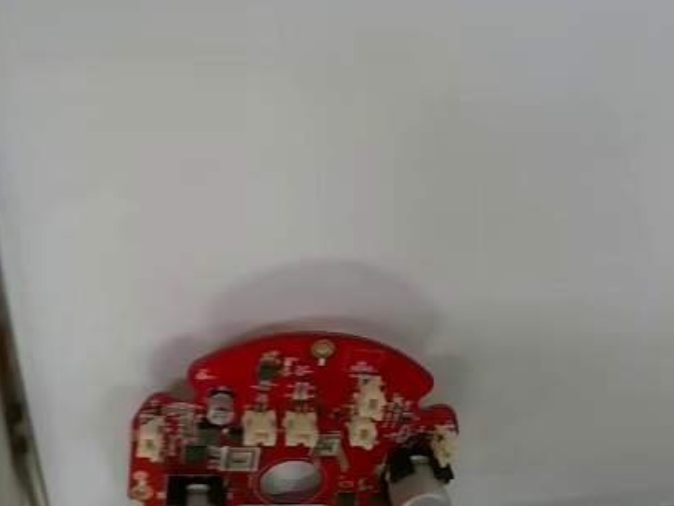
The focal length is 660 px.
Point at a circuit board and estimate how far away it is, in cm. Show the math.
Position in the image: (281, 440)
Opposite edges: (132, 445), (454, 445)
Size in pixels = 454 - 132 = 322 px
Physical size ≈ 8.8 cm
Distance from the camera = focal length · physical size / size in pixels = 660 · 8.8 / 322 = 18.0 cm
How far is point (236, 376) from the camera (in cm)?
16.7
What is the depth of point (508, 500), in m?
0.217
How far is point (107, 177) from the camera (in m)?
0.158
